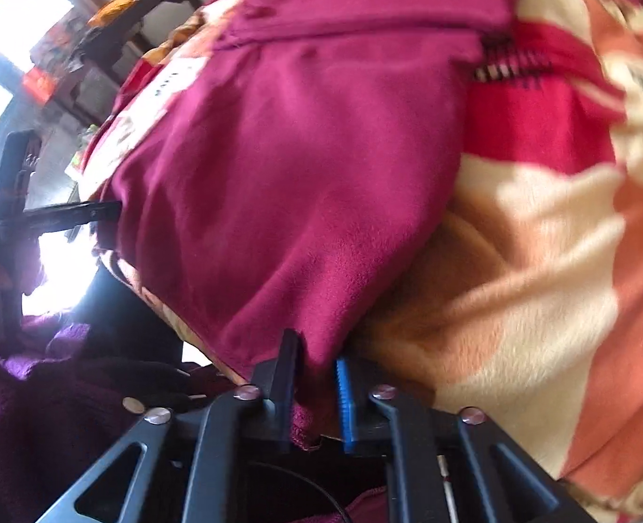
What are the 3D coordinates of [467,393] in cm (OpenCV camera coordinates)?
(5.7, 5.1, 9.4)

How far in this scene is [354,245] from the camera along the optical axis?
0.121 meters

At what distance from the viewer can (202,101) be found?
0.237 m

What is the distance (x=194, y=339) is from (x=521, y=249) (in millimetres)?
192

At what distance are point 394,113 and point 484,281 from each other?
104 millimetres

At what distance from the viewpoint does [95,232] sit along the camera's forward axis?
24.7 cm

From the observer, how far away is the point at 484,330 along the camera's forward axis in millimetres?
102

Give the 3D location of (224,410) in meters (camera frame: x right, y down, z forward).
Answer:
(-0.025, 0.039, 0.066)

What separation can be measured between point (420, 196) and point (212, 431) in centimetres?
11.8

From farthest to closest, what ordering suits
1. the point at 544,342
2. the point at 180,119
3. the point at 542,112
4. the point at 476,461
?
the point at 180,119 → the point at 542,112 → the point at 544,342 → the point at 476,461

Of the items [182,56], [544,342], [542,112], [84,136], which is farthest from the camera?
[84,136]

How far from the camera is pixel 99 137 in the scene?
1.215 ft

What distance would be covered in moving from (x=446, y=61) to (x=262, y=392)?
22.0cm

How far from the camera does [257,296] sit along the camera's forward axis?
0.143 meters

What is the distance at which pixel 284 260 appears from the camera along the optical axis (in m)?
0.144

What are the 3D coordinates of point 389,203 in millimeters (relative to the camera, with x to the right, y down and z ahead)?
(31, -26, 127)

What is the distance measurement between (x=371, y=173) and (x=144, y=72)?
0.542m

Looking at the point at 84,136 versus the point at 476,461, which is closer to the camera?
the point at 476,461

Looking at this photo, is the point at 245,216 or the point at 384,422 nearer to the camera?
the point at 384,422

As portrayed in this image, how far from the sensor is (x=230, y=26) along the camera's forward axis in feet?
0.986

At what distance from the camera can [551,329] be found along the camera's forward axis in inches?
3.56

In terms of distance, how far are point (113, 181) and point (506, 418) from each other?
38.1 centimetres

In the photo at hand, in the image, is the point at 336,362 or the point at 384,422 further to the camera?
the point at 336,362
